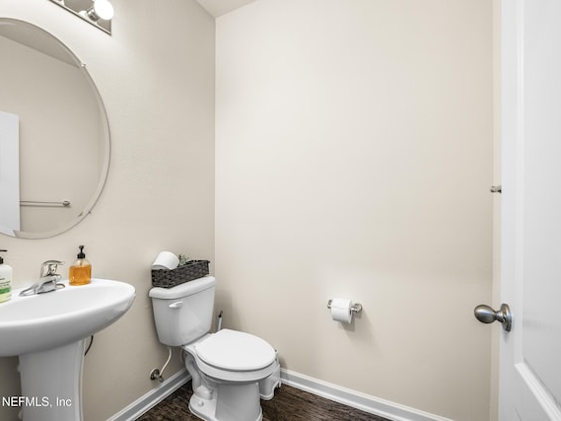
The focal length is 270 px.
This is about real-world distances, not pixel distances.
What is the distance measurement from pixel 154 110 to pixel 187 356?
1.52 metres

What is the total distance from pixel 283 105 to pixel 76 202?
1.30 meters

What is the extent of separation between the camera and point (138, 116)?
59.3 inches

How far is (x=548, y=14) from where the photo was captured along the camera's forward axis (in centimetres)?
49

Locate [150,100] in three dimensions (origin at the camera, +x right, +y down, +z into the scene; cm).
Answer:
(-77, -65, 157)

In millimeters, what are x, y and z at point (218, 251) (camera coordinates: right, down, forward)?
(-478, 318, 2054)

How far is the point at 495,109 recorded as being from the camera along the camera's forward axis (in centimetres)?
122

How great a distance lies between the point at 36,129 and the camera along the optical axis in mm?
1124

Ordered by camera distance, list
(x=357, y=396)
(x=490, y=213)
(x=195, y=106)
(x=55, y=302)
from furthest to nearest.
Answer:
(x=195, y=106) > (x=357, y=396) > (x=490, y=213) > (x=55, y=302)

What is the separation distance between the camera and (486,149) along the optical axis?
4.24 ft

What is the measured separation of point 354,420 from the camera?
4.85 feet

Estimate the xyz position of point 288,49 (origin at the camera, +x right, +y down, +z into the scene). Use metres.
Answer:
(0.05, -1.07, 1.79)

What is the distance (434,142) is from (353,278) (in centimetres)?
86

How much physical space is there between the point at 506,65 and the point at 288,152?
4.00 ft

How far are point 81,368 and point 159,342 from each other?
0.61 m

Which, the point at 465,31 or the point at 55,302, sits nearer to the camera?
the point at 55,302

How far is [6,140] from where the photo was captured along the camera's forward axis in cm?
104

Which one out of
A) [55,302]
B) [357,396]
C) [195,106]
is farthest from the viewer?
[195,106]

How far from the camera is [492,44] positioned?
4.18 feet

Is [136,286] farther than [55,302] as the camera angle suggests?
Yes

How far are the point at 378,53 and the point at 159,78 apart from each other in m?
1.30

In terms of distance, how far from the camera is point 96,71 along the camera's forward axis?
4.28 feet

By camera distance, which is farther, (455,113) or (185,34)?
(185,34)
